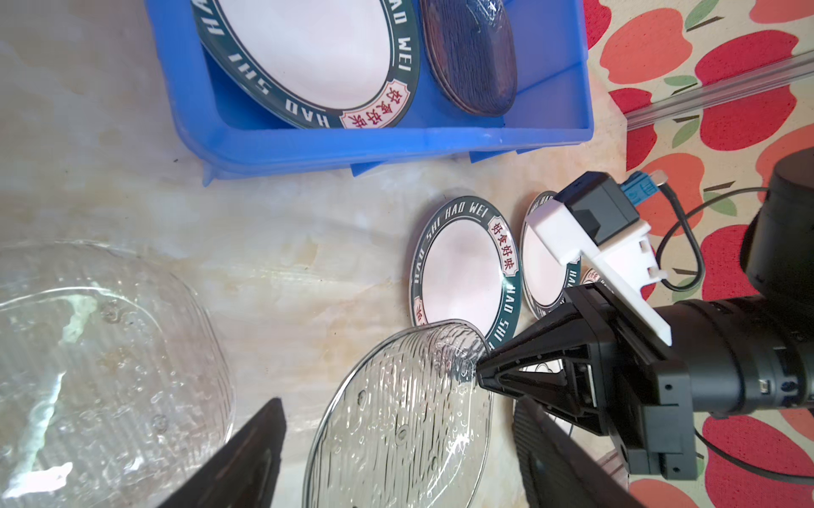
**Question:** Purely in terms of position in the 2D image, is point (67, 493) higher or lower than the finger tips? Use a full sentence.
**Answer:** Point (67, 493) is lower in the 2D image.

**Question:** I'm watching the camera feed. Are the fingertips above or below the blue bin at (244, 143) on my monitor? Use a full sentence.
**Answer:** The fingertips appear below the blue bin at (244, 143) in the picture.

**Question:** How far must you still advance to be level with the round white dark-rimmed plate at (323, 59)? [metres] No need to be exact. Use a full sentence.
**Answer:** The approach depth from the fingertips to the round white dark-rimmed plate at (323, 59) is about 0.18 m.

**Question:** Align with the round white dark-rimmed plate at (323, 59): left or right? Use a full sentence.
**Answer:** In the photo, the round white dark-rimmed plate at (323, 59) is found to the left of the gripper.

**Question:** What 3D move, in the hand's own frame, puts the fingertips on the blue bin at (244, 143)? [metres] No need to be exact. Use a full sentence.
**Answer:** The hand-frame displacement from the fingertips to the blue bin at (244, 143) is 0.05 m left, 0.07 m up and 0.05 m forward.

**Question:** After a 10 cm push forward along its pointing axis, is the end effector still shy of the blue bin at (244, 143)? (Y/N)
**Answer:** N.

